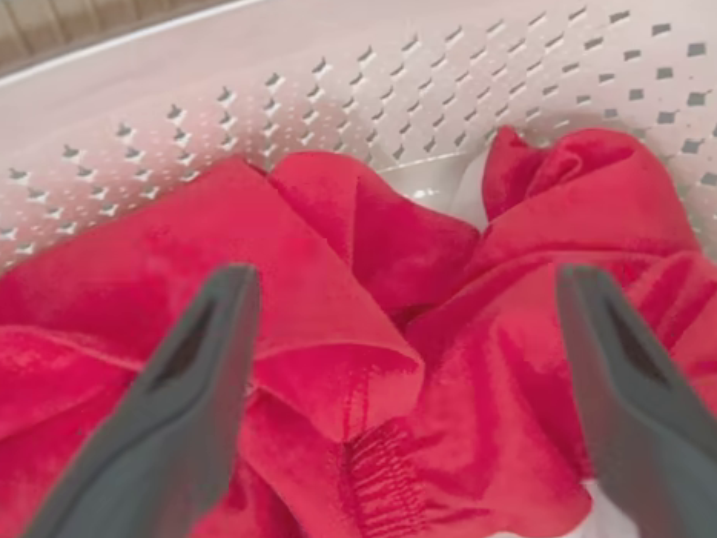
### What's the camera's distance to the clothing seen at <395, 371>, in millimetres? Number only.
177

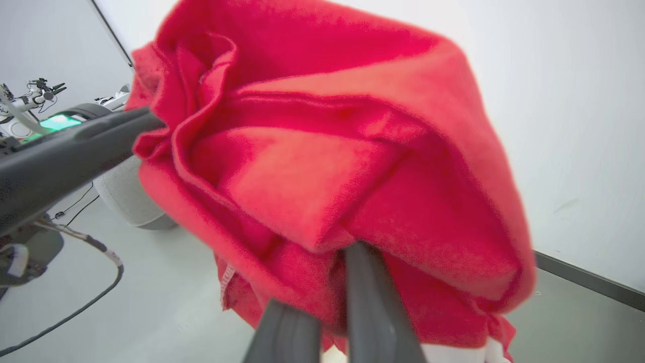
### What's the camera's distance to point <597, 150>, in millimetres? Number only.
324

